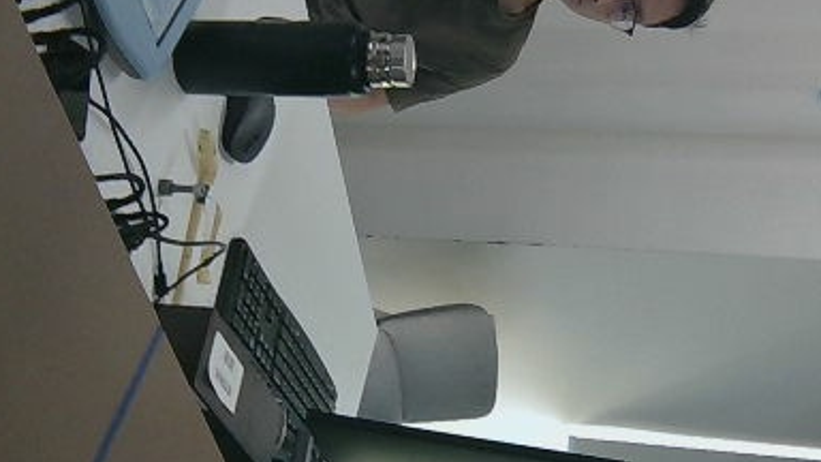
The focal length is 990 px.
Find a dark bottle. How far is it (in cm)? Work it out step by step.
Pixel: (221, 58)
Edge pixels: (293, 22), (293, 95)
Size in the image = 95 - 22 = 73 px
Real size: about 6.7 cm
Depth = focal length * real size / size in the image = 990 * 6.7 / 73 = 90.9 cm
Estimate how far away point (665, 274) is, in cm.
233.4
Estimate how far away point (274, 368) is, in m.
1.212
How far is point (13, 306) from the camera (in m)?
0.557
